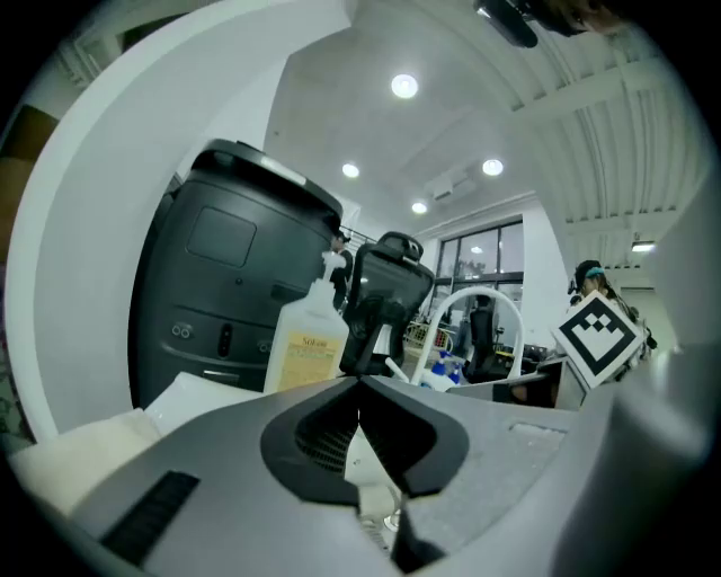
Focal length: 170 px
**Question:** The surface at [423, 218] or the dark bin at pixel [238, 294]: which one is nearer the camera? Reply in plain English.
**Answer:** For the surface at [423, 218] versus the dark bin at pixel [238, 294], closer to the camera is the dark bin at pixel [238, 294].

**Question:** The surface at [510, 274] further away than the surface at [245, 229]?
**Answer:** yes

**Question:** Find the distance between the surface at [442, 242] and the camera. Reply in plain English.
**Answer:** Looking through the camera, the surface at [442, 242] is about 6.5 metres away.

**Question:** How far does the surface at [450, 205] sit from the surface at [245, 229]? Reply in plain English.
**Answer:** A string stretched from the surface at [245, 229] to the surface at [450, 205] would measure 6.4 metres.

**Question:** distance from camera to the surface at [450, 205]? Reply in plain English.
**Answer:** The distance from the camera to the surface at [450, 205] is 5.1 metres.

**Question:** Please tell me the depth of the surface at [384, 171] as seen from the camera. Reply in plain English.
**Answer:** Judging by eye, the surface at [384, 171] is 4.6 metres from the camera.

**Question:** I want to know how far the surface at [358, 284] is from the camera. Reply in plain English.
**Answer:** From the lens, the surface at [358, 284] is about 0.9 metres away.

